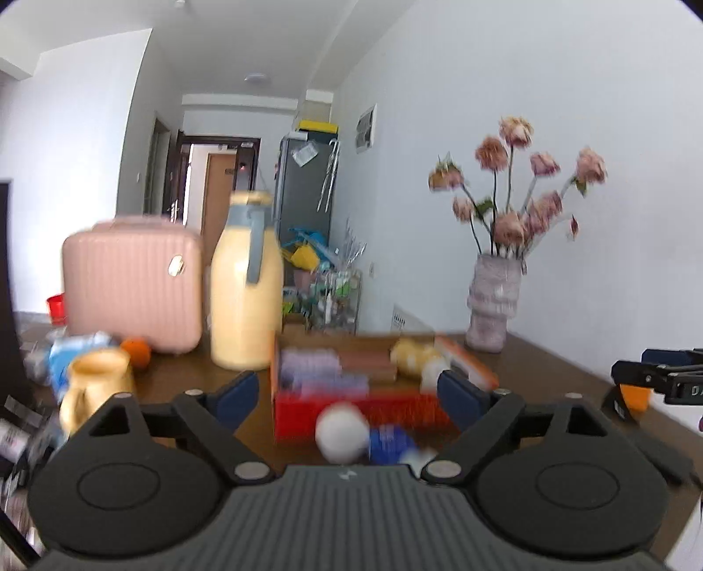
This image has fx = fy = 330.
The z-distance from the camera to the surface at (358, 88) is 100 inches.
The image puts the surface at (581, 131) at a depth of 26 inches.
The camera is separated from the surface at (112, 190) by 82 inches.
Ranking the surface at (492, 98) and the surface at (237, 234) by depth, the farther comes out as the surface at (492, 98).
